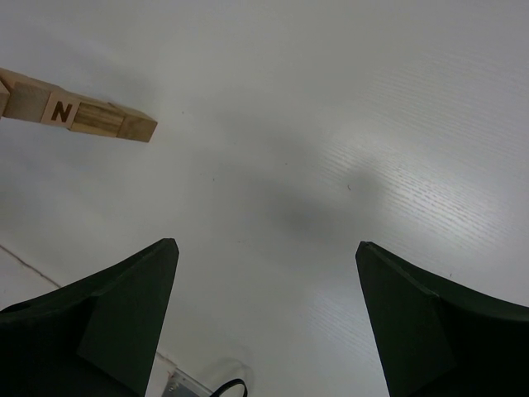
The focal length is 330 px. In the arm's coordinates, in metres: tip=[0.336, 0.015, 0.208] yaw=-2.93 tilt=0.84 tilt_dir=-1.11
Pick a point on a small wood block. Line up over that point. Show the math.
Small wood block: pixel (138, 127)
Where the gripper would land: (320, 211)
Gap right in the picture ≈ -0.212 m
Gap up in the picture ≈ 0.099 m
Picture right, in the arm's axes = (cos(yaw), sin(yaw)) = (cos(-2.93), sin(-2.93)) = (-0.978, -0.210)
Picture up, in the arm's axes = (-sin(yaw), cos(yaw)) = (0.210, -0.978)
Move = gap right × picture right + gap up × picture up = -0.212 × (-0.978, -0.210) + 0.099 × (0.210, -0.978) = (0.228, -0.052) m
New position = tip + move = (0.336, 0.015) + (0.228, -0.052) = (0.564, -0.037) m
Distance to move = √(0.228² + (-0.052)²) = 0.234 m
Lined up already (within 0.02 m)? 0.234 ≥ 0.02, so no
